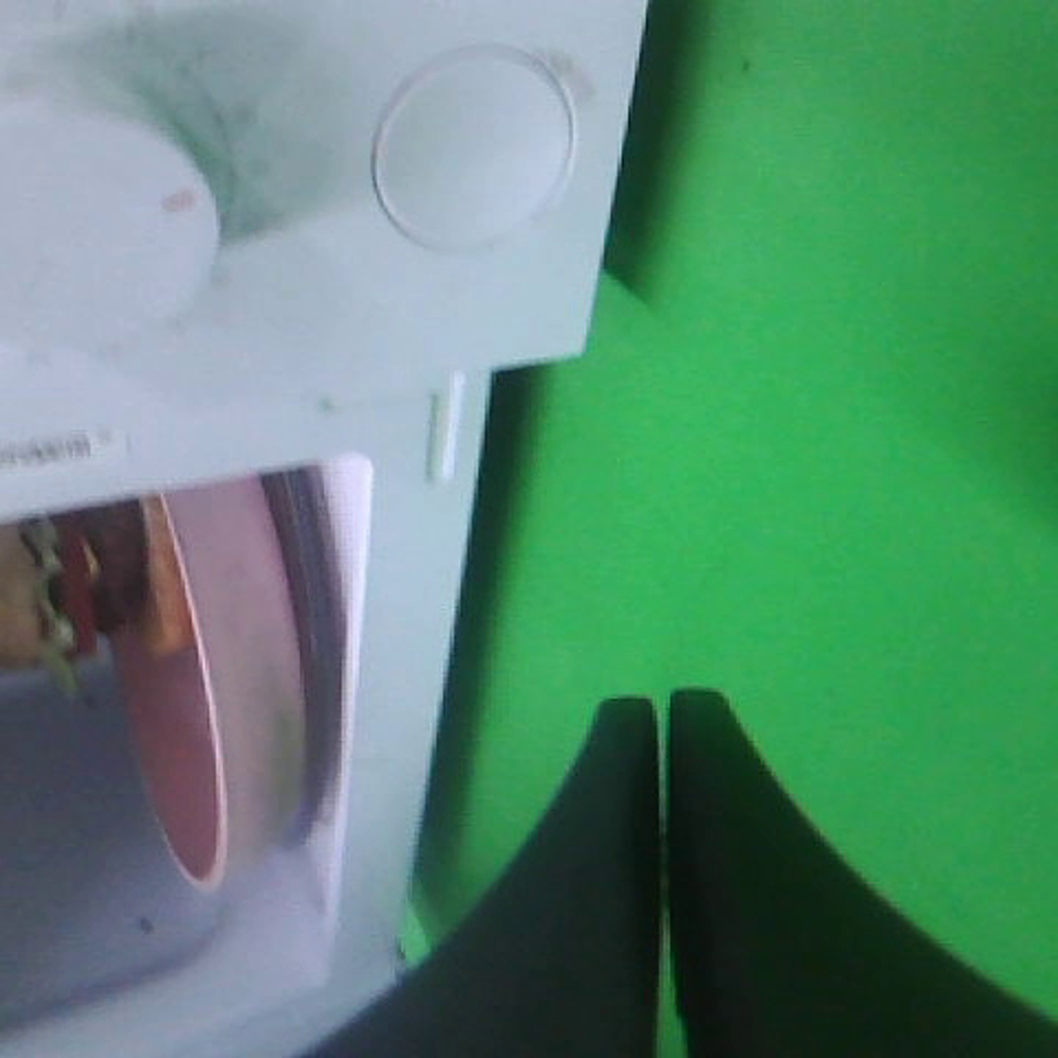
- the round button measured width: 0.033 meters.
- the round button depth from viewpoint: 0.173 meters.
